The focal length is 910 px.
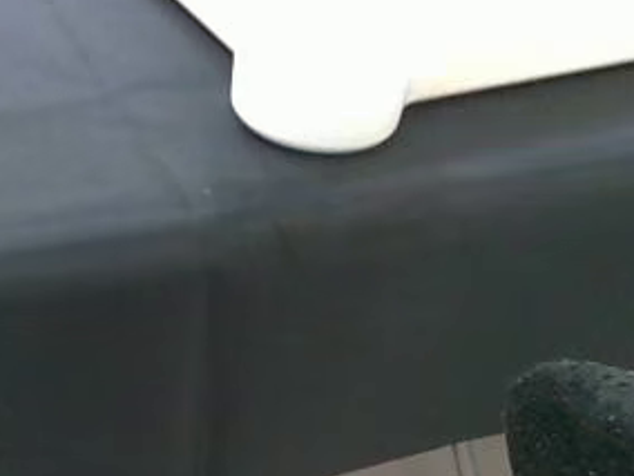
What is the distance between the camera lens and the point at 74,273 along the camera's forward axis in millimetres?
260

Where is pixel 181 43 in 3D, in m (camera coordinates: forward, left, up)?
(0.357, 0.053, 0.076)

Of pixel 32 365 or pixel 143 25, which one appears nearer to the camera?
pixel 32 365

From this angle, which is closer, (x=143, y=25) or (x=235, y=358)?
(x=235, y=358)

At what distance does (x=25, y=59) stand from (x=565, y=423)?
291 millimetres

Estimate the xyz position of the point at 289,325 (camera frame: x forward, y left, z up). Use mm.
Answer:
(297, 10, -29)

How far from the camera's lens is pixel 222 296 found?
0.924 feet

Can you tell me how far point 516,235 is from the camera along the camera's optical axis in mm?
319

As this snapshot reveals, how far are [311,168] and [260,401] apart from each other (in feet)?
0.263

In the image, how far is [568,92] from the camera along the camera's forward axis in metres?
0.360

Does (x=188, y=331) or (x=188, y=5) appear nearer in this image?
(x=188, y=331)

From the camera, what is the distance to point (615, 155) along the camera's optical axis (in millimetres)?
335

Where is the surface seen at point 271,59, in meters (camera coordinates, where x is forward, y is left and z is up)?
(0.307, 0.016, 0.059)

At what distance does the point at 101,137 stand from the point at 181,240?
0.176ft

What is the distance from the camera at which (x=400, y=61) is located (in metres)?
0.322

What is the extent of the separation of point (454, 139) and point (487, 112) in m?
0.024

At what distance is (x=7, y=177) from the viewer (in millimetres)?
277

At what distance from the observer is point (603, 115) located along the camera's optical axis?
35.1 centimetres

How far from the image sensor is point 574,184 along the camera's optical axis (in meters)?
0.325

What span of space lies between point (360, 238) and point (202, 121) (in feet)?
0.228
